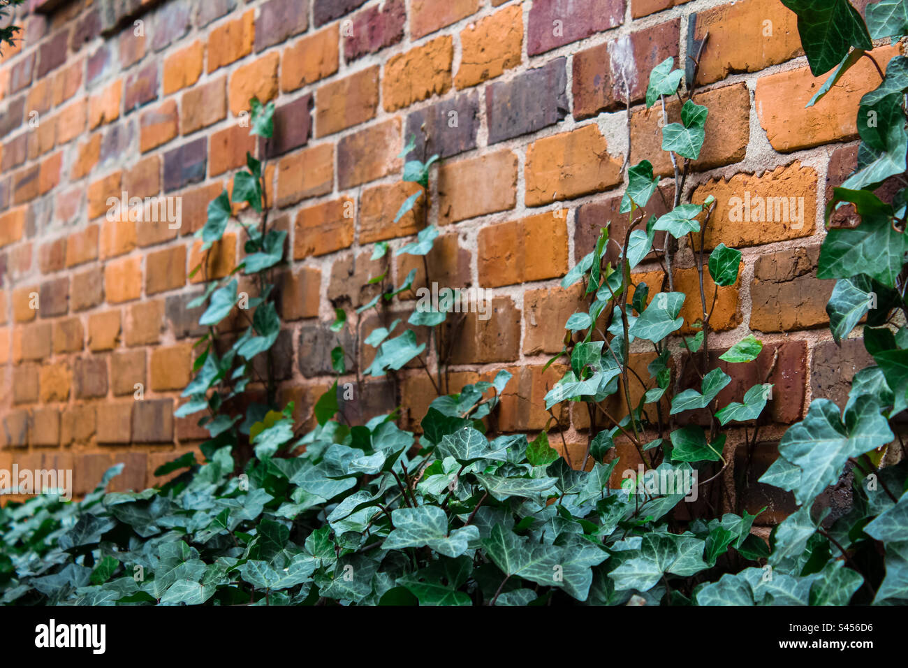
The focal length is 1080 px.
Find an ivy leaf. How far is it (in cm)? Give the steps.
Position in the image: (831, 443)
Edge pixels: (793, 490), (878, 407)
Apparent span = sqrt((878 - 793)^2 + (490 - 407)^2) = 119 px
True span ≈ 9.4 cm
Distance from the camera = focal length * true span / apparent span = 1080 * 9.4 / 119 = 85.3 cm
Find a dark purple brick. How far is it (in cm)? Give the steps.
Position in the image: (526, 102)
Edge pixels: (489, 127), (566, 75)
Apparent span = sqrt((566 - 489)^2 + (127 - 75)^2) = 93 px
True span ≈ 10.6 cm
Distance from the camera = focal length * true span / apparent span = 1080 * 10.6 / 93 = 123.1 cm
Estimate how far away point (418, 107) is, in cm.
134.8
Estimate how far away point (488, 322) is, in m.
1.252
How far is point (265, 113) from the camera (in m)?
1.532
